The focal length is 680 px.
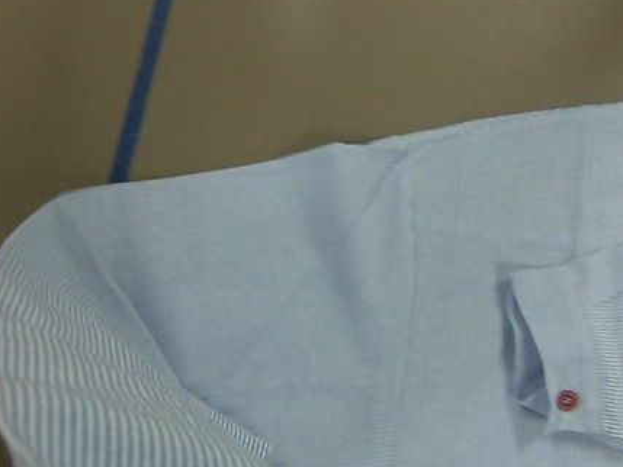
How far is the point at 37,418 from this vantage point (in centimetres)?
25.5

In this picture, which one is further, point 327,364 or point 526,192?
point 526,192

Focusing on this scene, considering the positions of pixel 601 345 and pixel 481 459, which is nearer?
pixel 481 459

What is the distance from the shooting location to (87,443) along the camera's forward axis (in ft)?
0.812

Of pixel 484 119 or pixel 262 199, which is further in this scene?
pixel 484 119

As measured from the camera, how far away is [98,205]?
0.382m

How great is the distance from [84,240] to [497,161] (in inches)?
9.84

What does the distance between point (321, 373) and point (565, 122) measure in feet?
0.752

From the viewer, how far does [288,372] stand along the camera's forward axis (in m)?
0.380

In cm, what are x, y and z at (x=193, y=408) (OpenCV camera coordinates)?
(-6.1, 9.1, 35.3)

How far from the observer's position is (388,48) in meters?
0.430

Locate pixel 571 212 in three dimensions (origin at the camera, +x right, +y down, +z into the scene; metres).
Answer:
(0.167, -0.014, 0.425)

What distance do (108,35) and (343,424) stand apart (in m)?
0.262

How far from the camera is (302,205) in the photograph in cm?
40.1

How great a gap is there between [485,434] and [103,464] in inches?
9.01

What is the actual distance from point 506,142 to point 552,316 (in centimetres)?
11.4

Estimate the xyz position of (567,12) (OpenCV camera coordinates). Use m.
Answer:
(0.175, -0.152, 0.455)

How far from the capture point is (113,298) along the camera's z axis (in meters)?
0.366

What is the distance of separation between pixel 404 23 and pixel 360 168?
10.6cm

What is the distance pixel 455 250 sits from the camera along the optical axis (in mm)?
409

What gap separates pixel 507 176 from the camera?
42.3 centimetres
